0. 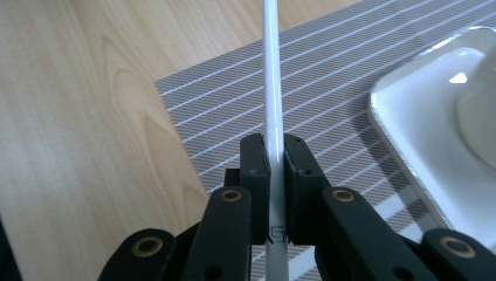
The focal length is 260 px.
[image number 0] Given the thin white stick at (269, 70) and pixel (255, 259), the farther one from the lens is pixel (255, 259).
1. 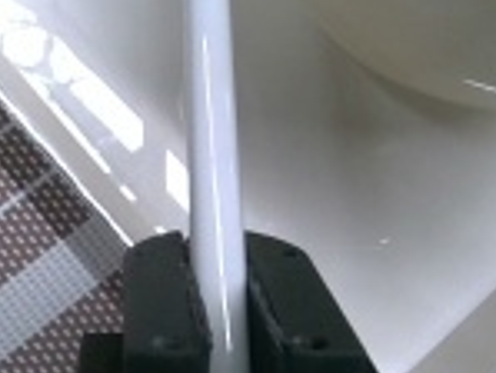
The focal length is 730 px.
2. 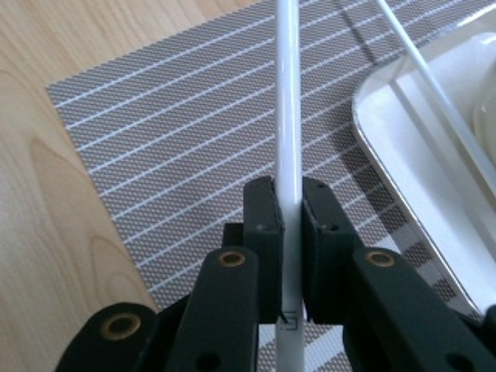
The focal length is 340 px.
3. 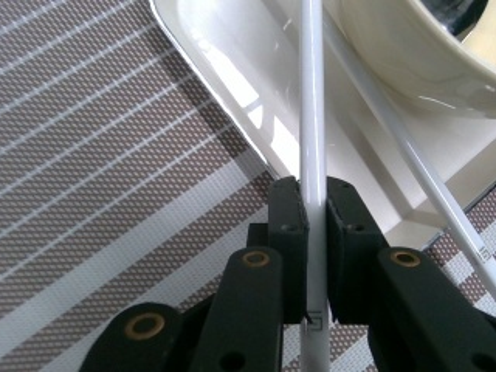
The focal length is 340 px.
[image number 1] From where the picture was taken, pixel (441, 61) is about 115mm away.
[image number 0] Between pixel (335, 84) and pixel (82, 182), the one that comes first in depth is pixel (82, 182).
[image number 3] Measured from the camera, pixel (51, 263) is 129mm away.
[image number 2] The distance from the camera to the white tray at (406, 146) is 186mm.
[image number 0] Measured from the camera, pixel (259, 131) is 183mm away.
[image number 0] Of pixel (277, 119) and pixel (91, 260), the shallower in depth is pixel (277, 119).
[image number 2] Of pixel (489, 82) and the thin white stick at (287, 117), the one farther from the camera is pixel (489, 82).
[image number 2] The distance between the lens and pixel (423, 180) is 183mm.
